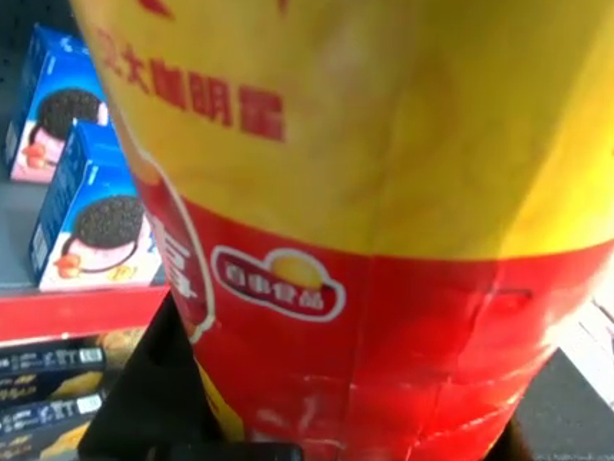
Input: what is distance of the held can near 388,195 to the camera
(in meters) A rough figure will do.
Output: Depth: 0.04 meters.
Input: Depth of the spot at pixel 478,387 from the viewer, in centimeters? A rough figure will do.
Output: Roughly 6 centimeters.
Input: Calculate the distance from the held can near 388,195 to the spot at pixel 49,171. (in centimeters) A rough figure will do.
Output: Around 46 centimeters, point to point.
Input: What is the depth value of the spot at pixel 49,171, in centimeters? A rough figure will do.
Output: About 42 centimeters.
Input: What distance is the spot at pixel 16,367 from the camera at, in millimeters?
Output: Approximately 586 millimeters.
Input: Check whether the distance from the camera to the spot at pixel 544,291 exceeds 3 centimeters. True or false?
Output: True
